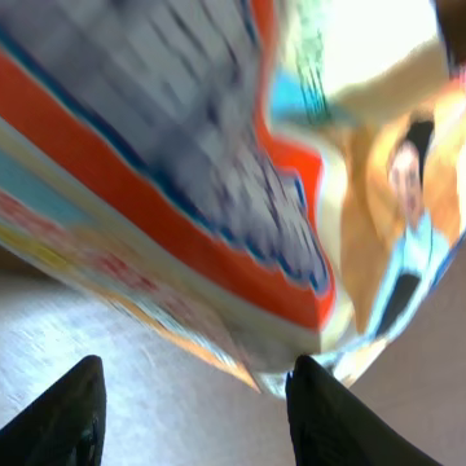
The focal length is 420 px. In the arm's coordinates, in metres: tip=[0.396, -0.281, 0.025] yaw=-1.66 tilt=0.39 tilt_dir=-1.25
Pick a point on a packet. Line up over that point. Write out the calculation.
Packet: at (70, 121)
Going straight down, the gripper lands at: (156, 326)
Error right in the image: about -0.019 m
Error up in the image: about 0.057 m
Image right, in the arm's axes = (cos(yaw), sin(yaw)) = (cos(-1.66), sin(-1.66)) = (-0.089, -0.996)
Image up, in the arm's axes = (-sin(yaw), cos(yaw)) = (0.996, -0.089)
Move = error right * image right + error up * image up = -0.019 * (-0.089, -0.996) + 0.057 * (0.996, -0.089) = (0.058, 0.014) m
Target = tip + move = (0.396, -0.281) + (0.058, 0.014) = (0.454, -0.267) m
Distance to move = sqrt(0.058^2 + 0.014^2) = 0.060 m
Lined up before the move (within 0.02 m)? 0.060 >= 0.02, so no
